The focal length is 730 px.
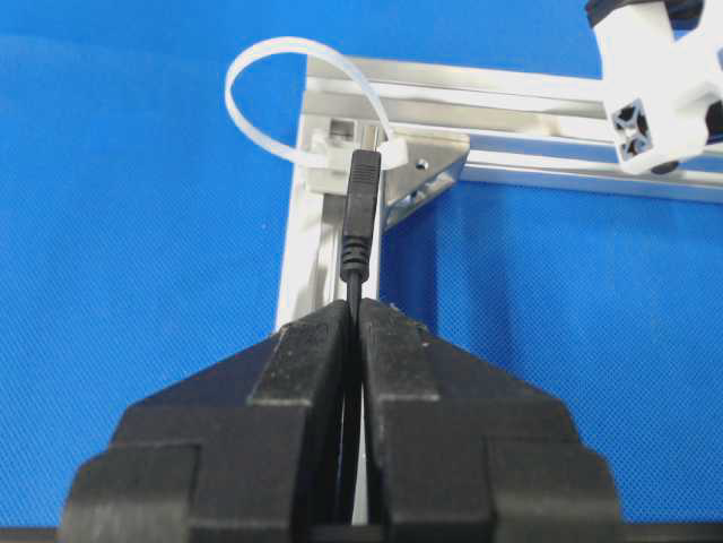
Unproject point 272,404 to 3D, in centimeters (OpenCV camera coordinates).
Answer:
(-1.1, 1.6, 9.5)

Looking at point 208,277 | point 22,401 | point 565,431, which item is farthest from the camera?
point 208,277

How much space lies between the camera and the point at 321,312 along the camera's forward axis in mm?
143

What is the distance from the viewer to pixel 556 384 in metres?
0.238

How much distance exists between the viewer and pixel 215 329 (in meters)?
0.238

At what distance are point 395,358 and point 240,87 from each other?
0.199 metres

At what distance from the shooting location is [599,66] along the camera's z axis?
303 mm

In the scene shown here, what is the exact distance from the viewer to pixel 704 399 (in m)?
0.239

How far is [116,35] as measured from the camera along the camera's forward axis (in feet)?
0.959

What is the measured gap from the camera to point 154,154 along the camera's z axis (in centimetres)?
26.7

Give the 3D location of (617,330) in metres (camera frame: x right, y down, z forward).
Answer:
(0.088, 0.017, 0.248)

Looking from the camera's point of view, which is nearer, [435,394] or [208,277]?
[435,394]

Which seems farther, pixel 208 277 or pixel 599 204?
pixel 599 204

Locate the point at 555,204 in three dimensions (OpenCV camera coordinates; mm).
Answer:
(73, -28, 270)

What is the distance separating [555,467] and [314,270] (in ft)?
0.486

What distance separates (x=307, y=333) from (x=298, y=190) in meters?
0.110

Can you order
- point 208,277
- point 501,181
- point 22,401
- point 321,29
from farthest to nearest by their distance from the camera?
point 321,29 > point 501,181 > point 208,277 > point 22,401

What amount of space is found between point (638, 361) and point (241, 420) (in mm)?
188

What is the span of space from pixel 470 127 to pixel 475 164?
1.7 centimetres

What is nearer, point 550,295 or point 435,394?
point 435,394

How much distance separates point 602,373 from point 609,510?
17.2cm

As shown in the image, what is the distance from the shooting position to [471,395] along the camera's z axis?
0.314ft

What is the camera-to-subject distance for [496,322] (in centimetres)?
24.6
